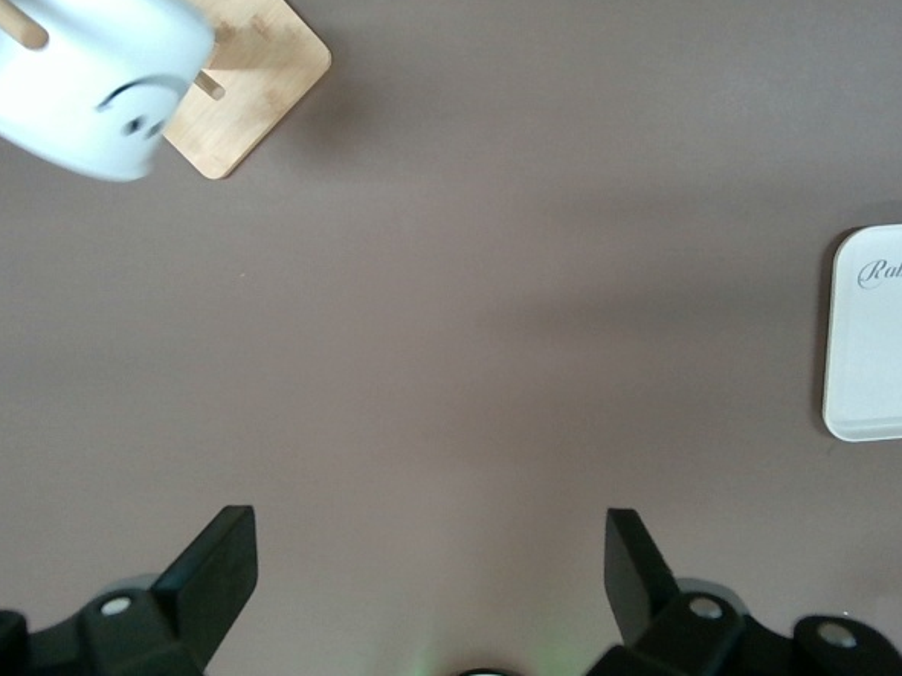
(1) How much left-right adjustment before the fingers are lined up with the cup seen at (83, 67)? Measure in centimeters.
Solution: left 16
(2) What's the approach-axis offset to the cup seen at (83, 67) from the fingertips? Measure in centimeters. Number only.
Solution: 10
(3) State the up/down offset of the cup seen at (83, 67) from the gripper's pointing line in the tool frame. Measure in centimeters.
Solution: up 16
